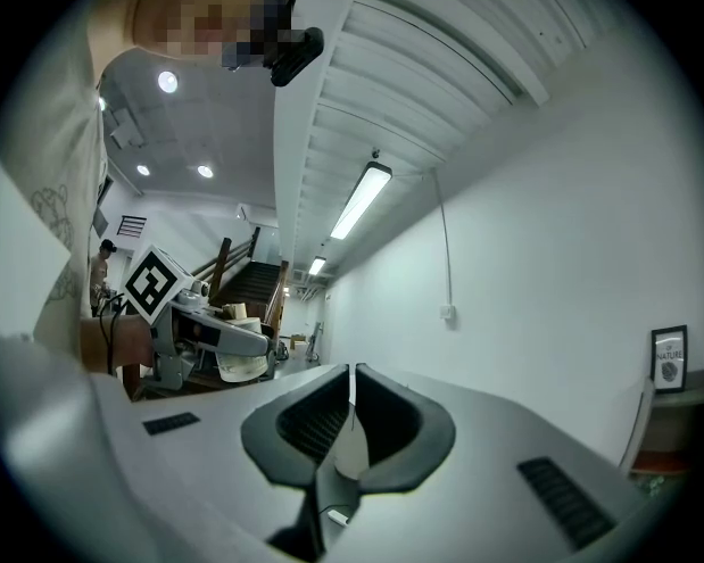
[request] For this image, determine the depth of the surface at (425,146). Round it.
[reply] Its depth is about 114 centimetres.
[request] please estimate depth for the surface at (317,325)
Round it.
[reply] 479 centimetres from the camera.
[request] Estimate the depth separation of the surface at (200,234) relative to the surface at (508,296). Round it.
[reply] Around 181 centimetres deeper.
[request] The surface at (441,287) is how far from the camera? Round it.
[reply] 114 centimetres, roughly.
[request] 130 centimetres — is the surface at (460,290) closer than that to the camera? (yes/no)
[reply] Yes
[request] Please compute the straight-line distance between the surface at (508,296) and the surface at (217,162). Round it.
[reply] I'd say 472 centimetres.
